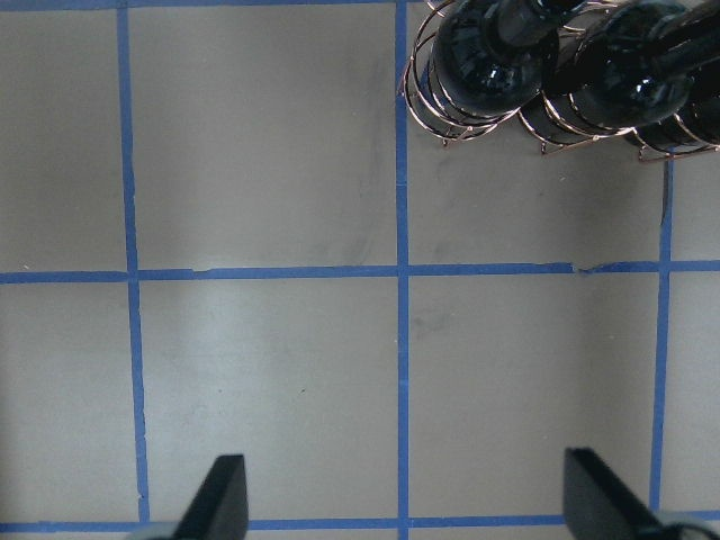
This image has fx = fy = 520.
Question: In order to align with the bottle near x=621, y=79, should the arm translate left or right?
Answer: Right.

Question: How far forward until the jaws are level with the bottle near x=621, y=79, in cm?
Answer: 14.9 cm.

